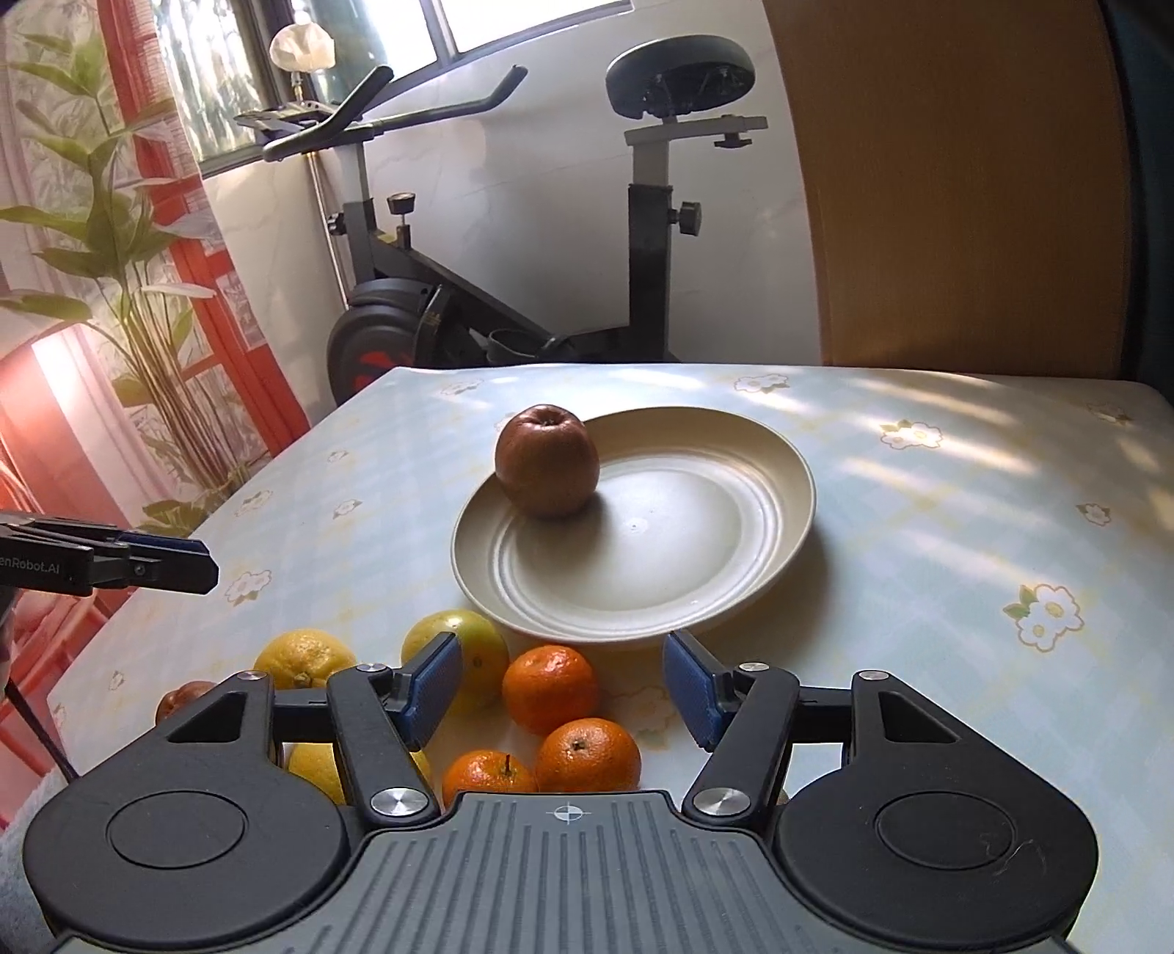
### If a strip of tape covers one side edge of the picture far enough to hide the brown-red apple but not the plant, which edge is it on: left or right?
Right

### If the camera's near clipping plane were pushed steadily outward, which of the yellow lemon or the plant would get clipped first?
The yellow lemon

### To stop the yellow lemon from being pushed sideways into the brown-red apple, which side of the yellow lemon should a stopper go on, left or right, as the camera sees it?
Right

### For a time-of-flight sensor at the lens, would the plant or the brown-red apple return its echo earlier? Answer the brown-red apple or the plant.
The brown-red apple

